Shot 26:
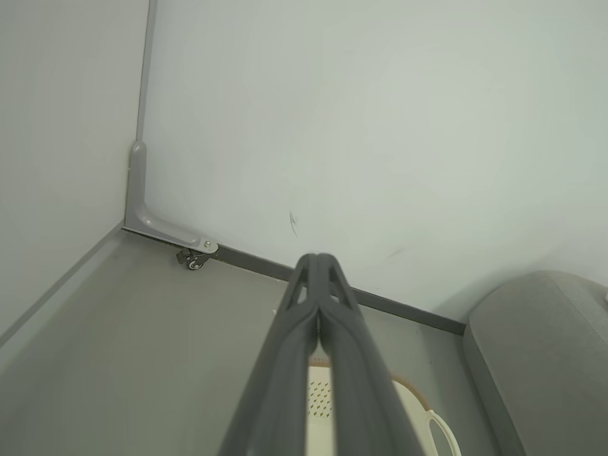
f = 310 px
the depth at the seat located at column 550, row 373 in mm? roughly 534 mm
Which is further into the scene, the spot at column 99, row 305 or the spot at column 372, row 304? the spot at column 372, row 304
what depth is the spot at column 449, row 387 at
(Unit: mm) roughly 735 mm
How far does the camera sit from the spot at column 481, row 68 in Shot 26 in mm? roughly 501 mm
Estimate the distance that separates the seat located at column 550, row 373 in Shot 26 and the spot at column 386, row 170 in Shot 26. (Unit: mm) roughly 490 mm
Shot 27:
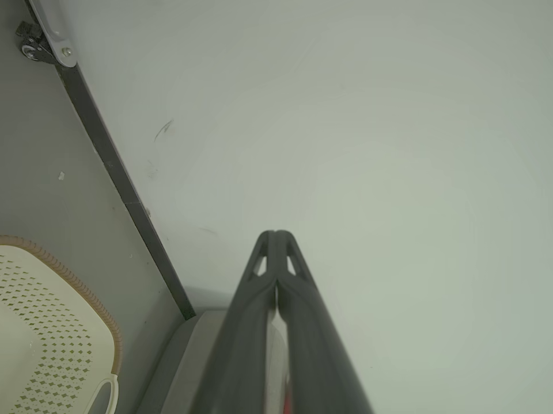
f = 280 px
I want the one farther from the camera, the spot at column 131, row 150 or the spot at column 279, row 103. the spot at column 131, row 150
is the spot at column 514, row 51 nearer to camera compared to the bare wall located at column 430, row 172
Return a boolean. true
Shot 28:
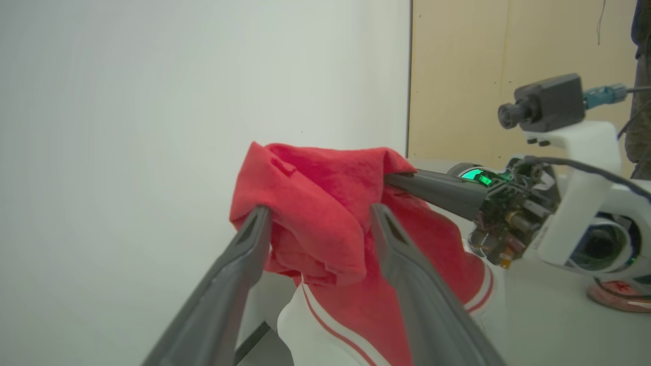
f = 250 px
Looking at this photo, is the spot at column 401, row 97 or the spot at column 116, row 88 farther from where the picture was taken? the spot at column 401, row 97
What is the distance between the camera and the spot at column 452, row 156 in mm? roughly 1794 mm
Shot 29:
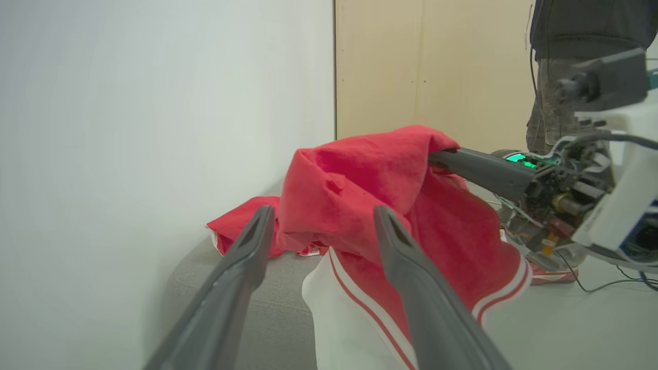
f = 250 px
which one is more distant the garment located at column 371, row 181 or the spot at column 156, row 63 the spot at column 156, row 63
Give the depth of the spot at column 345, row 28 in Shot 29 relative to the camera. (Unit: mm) roughly 1673 mm
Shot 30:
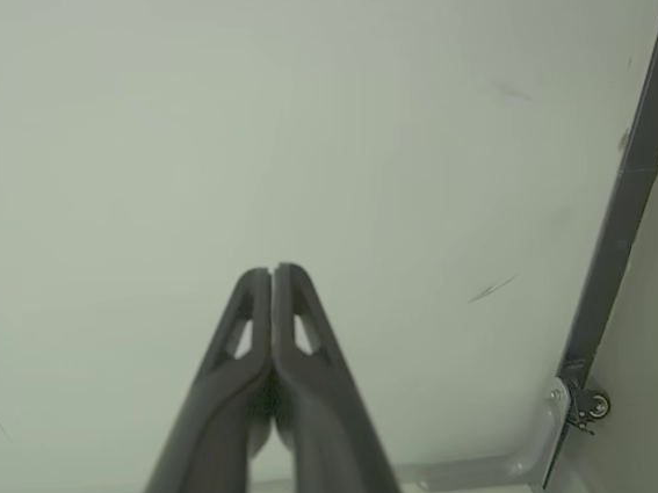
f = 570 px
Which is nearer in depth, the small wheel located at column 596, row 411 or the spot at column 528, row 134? the spot at column 528, row 134
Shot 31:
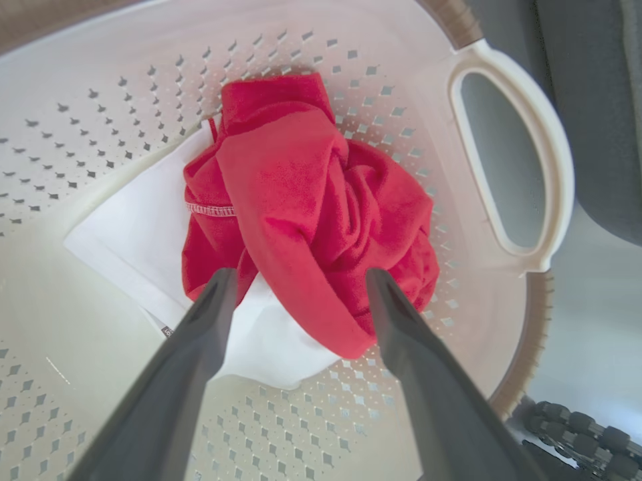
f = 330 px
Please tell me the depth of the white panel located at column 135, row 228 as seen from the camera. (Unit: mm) roughly 225 mm
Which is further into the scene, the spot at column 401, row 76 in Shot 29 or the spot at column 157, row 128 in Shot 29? the spot at column 401, row 76 in Shot 29
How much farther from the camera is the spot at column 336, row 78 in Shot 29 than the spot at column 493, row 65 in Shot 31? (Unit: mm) 1643 mm
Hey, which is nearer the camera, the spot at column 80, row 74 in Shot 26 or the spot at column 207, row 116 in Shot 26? the spot at column 80, row 74 in Shot 26
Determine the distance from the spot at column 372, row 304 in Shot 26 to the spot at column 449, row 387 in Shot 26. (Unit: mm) roughly 267 mm
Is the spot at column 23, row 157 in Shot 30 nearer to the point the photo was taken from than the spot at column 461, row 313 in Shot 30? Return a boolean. true
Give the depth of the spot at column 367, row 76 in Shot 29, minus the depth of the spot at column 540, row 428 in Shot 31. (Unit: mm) 1391 mm
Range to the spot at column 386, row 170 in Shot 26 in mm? roughly 624 mm
